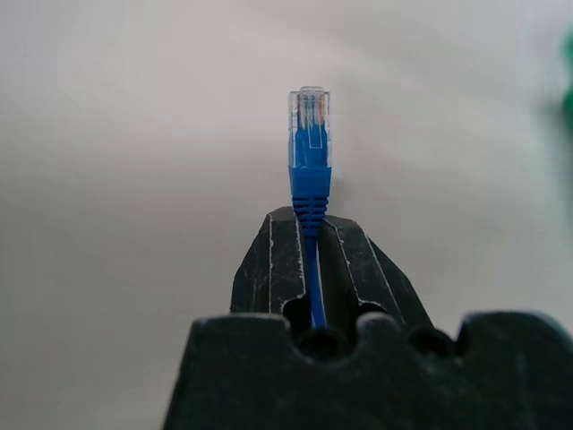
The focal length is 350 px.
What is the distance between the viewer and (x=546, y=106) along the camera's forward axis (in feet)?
0.55

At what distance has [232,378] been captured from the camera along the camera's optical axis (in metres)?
0.05

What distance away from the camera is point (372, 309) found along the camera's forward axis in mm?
63

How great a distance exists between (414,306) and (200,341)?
1.49 inches

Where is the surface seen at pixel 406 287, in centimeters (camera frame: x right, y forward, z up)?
(2.4, 6.8, -1.4)

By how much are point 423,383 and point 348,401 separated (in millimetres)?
11

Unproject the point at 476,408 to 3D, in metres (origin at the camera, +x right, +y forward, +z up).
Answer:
(0.025, 0.045, -0.025)

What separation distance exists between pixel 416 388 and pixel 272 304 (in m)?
0.03

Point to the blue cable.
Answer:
(310, 170)

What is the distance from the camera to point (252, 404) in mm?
45

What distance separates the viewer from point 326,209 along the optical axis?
0.337ft

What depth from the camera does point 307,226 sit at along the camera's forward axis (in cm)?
10.1

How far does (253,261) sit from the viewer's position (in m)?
0.07

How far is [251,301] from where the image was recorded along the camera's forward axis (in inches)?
2.45
